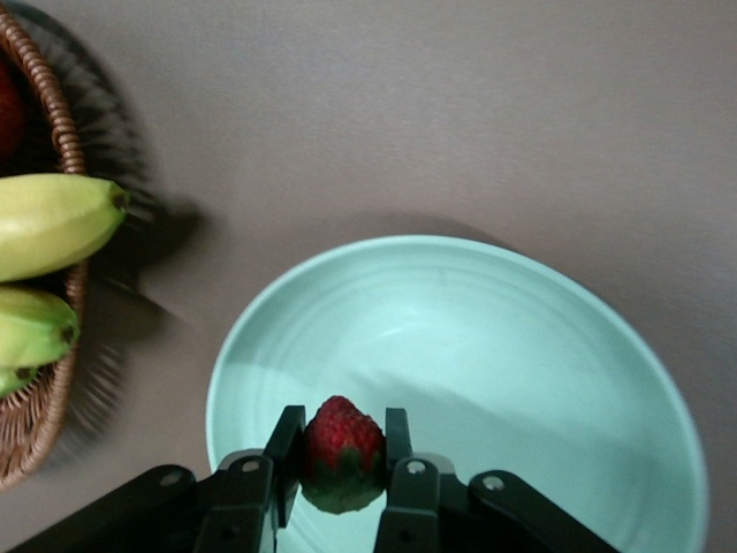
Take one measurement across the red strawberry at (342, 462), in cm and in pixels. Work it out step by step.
True span ≈ 3.4 cm
Opposite edges: (341, 512), (345, 399)
Span in the image = sqrt((345 - 341)^2 + (512 - 399)^2) = 113 px
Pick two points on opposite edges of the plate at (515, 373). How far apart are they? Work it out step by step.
True span ≈ 17.6 cm
Opposite edges: (231, 331), (694, 425)
Span in the image = sqrt((694 - 231)^2 + (425 - 331)^2) = 472 px
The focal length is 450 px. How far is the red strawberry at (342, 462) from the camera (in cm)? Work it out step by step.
Depth = focal length * true span / span in the image = 450 * 3.4 / 113 = 13.5 cm
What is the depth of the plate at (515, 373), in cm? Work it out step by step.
Depth = focal length * true span / span in the image = 450 * 17.6 / 472 = 16.8 cm
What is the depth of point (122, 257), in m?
0.233
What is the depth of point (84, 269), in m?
0.203
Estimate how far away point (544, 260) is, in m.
0.177
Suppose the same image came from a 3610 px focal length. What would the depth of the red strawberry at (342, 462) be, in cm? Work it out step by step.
Depth = focal length * true span / span in the image = 3610 * 3.4 / 113 = 108.6 cm
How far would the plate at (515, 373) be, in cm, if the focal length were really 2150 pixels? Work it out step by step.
Depth = focal length * true span / span in the image = 2150 * 17.6 / 472 = 80.2 cm
